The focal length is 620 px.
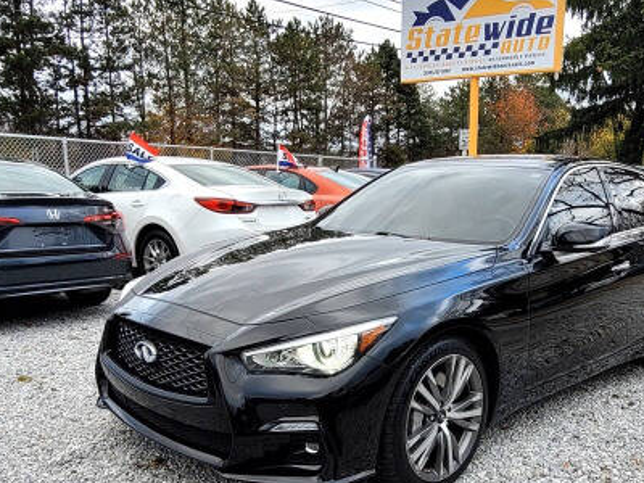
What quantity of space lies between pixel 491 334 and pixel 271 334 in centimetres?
106

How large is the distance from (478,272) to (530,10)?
1153cm

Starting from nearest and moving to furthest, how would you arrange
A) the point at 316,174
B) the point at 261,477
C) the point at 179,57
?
the point at 261,477 → the point at 316,174 → the point at 179,57

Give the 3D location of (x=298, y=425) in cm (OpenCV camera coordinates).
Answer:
(-8, 69, 229)

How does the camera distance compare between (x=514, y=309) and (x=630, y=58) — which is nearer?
(x=514, y=309)

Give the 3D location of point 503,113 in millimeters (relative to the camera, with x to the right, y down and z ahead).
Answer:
(16183, -11325, 55620)

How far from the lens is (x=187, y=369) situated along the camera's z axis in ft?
8.29

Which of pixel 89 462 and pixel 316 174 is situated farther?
pixel 316 174

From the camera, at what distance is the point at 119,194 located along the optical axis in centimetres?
756

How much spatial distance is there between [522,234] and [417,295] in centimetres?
90

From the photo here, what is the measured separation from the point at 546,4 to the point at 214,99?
81.6 feet

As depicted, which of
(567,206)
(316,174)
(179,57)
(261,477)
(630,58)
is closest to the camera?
(261,477)

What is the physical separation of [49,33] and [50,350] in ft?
96.5

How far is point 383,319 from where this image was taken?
245 cm

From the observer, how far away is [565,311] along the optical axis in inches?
128

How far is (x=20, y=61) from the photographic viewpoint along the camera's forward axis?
28853 millimetres

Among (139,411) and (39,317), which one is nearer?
(139,411)

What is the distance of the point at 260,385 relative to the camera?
7.62 feet

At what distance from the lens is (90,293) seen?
6.36m

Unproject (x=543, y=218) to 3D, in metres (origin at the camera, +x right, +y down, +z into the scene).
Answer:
(1.18, -0.12, 3.27)

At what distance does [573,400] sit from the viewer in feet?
12.5

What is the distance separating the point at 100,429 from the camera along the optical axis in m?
3.42

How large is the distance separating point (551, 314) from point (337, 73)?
38.7 meters
